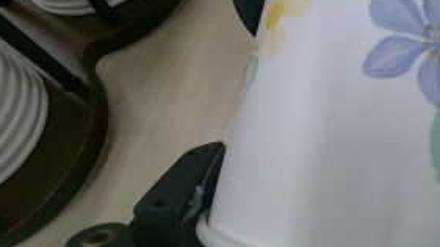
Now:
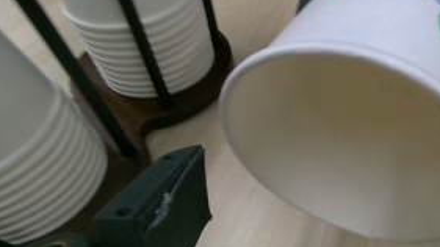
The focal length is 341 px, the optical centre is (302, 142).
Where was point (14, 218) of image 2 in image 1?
out of view
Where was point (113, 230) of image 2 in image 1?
on the gripper
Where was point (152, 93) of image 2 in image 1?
[89, 8]
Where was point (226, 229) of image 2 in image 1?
hidden
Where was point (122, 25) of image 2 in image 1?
out of view
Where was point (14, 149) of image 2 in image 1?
out of view
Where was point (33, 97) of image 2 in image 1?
out of view
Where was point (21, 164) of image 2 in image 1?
out of view
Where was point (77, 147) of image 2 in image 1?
out of view
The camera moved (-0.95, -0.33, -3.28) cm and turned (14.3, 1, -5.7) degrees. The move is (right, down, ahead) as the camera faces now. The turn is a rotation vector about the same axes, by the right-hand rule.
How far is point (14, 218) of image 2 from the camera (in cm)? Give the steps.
Same point in image 1: out of view, so can't triangulate
Estimated depth ≈ 14.1 cm
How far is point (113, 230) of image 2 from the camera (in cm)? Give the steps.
Same point in image 1: it moves with the camera, so can't triangulate
Estimated depth ≈ 6.3 cm
